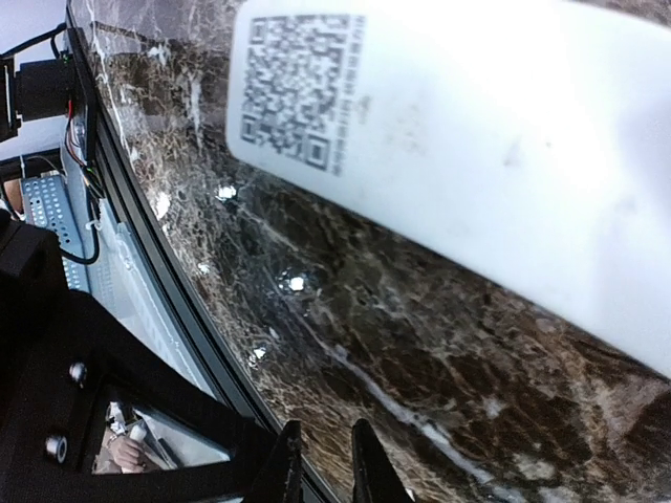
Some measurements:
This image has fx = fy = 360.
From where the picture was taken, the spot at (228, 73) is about 10.3 cm away.
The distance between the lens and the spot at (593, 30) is 2.4 cm.
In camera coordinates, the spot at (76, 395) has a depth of 7.3 cm.
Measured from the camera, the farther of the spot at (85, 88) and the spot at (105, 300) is the spot at (105, 300).
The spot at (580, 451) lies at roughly 5.5 cm from the camera.
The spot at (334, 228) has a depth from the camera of 8.9 cm.
